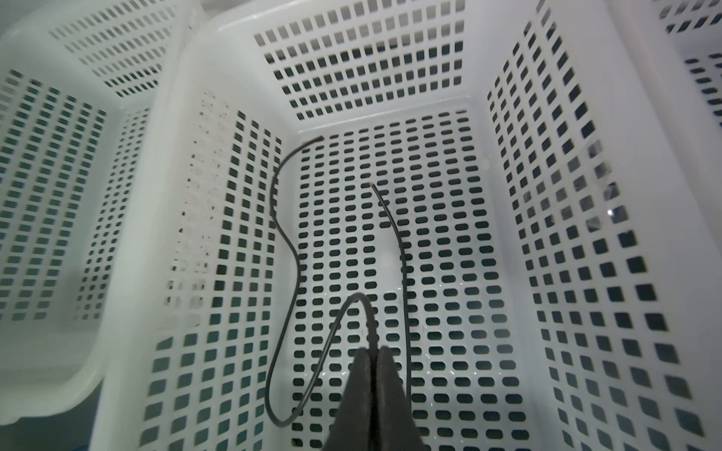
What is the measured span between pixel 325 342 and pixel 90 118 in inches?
16.12

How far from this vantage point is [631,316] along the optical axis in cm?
10.8

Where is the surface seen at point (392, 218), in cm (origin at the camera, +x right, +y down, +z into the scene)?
(1.6, 0.0, 21.9)

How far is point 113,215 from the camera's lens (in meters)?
0.303

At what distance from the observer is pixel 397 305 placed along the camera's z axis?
0.658 feet

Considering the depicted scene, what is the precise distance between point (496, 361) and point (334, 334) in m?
0.118

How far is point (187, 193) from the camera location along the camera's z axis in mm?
168

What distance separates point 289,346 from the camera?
21.1 centimetres

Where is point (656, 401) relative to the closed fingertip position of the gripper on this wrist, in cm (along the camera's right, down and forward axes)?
(11.3, 1.8, 0.5)

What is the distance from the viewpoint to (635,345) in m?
0.107

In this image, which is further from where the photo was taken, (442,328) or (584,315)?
(442,328)

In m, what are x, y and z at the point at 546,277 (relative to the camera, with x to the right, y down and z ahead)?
(0.109, 0.035, 0.160)

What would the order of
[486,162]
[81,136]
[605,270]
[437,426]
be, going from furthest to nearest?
1. [81,136]
2. [486,162]
3. [437,426]
4. [605,270]

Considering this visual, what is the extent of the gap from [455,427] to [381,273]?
0.359 feet

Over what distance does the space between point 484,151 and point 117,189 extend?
1.394ft

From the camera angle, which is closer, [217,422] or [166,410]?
[166,410]

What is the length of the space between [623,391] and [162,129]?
291mm

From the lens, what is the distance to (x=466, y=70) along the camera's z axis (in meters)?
0.219

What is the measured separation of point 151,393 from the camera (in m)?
0.134

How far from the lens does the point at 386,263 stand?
21.3 centimetres

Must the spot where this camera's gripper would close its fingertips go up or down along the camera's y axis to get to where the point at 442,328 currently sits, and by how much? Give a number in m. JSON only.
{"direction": "down", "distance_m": 0.027}

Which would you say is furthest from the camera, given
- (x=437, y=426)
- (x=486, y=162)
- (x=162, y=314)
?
(x=486, y=162)

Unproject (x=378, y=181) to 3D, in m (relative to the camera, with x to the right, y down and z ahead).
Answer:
(0.005, -0.032, 0.236)

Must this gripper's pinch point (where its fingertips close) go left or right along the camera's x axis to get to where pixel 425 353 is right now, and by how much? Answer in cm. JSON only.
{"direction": "right", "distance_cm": 3.9}

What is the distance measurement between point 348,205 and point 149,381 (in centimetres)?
16.7

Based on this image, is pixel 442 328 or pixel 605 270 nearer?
pixel 605 270

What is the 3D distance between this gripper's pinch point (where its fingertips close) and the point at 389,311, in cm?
11.3
